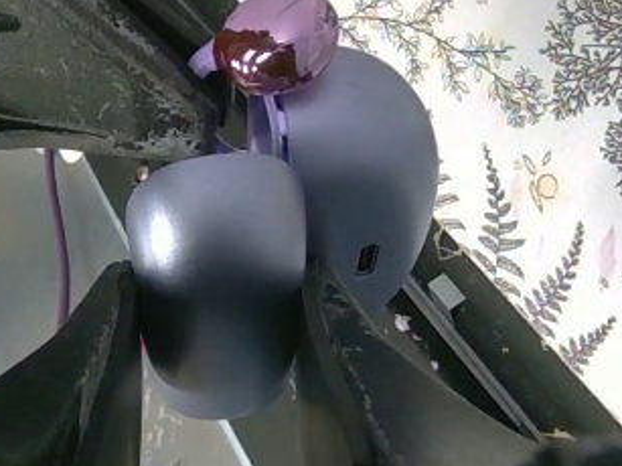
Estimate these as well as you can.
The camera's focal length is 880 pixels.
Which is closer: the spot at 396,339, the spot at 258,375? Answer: Looks like the spot at 258,375.
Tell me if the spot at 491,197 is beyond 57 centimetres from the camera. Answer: No.
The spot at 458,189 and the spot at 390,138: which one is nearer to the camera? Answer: The spot at 390,138, it seems.
